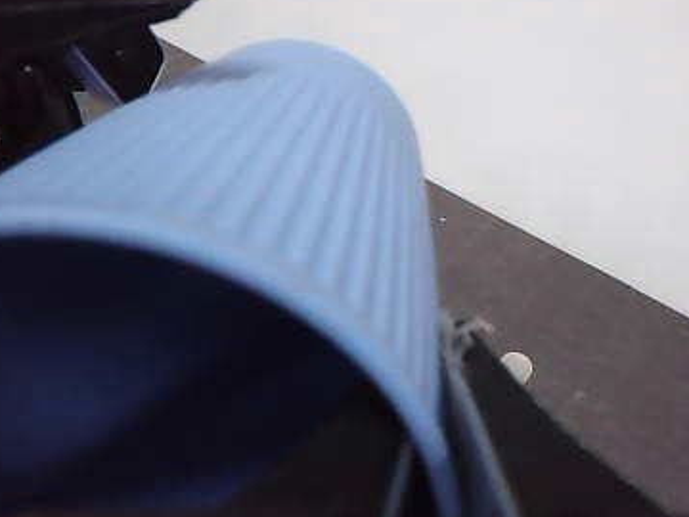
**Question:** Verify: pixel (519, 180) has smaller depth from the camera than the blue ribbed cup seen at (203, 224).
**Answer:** no

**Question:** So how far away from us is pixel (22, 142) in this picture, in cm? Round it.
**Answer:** approx. 23 cm

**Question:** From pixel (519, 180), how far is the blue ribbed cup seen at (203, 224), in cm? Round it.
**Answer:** approx. 80 cm

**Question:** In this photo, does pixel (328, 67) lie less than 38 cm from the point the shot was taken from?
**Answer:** yes

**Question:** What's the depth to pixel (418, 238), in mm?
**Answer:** approx. 135 mm

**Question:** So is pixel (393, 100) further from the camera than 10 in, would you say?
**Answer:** no

